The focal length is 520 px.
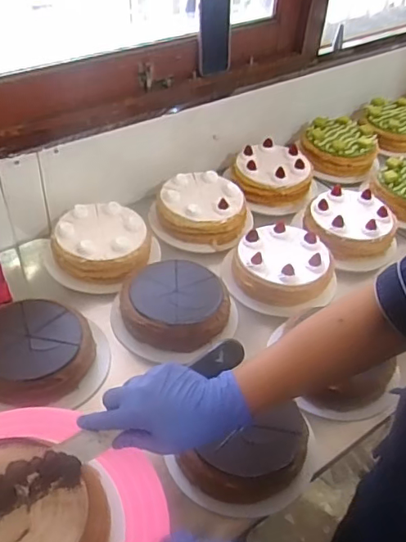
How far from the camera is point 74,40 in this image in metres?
1.135

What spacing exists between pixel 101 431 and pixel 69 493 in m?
0.065

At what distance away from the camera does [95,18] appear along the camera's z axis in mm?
1110

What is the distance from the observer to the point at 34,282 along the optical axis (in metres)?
0.963

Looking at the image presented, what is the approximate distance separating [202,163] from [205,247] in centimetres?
25.2

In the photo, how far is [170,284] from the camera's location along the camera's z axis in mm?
853

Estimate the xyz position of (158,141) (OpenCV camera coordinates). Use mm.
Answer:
(-91, -262, 1119)

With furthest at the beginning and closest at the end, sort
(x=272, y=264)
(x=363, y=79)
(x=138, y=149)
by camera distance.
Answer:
(x=363, y=79) → (x=138, y=149) → (x=272, y=264)

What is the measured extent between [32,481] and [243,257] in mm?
567

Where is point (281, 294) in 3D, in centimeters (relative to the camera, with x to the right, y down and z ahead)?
(13.5, 4.2, 88.2)

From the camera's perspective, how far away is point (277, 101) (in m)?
1.224

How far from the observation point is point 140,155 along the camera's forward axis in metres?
1.107

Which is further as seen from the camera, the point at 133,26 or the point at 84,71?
the point at 133,26

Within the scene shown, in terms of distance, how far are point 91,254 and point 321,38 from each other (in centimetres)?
74.4

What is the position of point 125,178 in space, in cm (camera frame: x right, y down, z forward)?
(-15.8, -18.4, 110.2)

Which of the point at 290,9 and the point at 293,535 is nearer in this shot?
the point at 290,9

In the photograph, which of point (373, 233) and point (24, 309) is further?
point (373, 233)

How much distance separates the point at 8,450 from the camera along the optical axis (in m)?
0.475

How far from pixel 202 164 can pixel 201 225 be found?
0.228m

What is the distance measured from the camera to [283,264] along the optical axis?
2.974ft

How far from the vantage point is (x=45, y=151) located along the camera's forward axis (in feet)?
3.074

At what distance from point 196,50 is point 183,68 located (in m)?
0.041

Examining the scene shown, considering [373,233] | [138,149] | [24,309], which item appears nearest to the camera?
[24,309]
